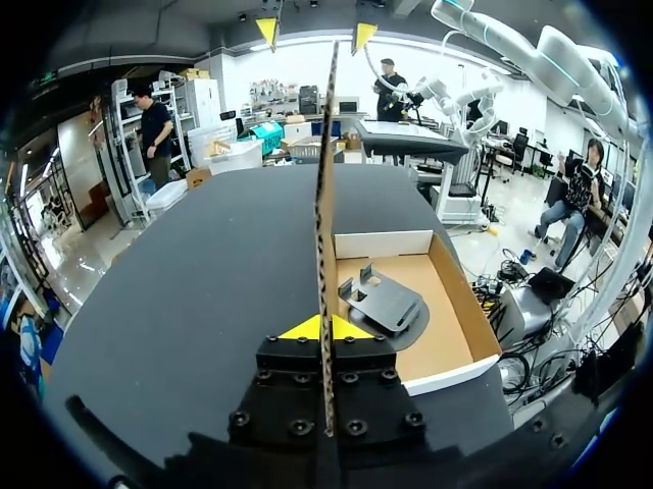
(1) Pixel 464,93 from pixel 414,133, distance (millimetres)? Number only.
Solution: 501
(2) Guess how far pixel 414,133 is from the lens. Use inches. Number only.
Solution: 51.7
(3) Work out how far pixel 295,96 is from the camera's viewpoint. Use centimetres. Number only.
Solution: 401.0
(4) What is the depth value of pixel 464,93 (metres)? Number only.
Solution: 0.879
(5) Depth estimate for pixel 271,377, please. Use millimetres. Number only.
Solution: 66
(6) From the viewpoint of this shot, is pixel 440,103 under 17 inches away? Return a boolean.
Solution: False
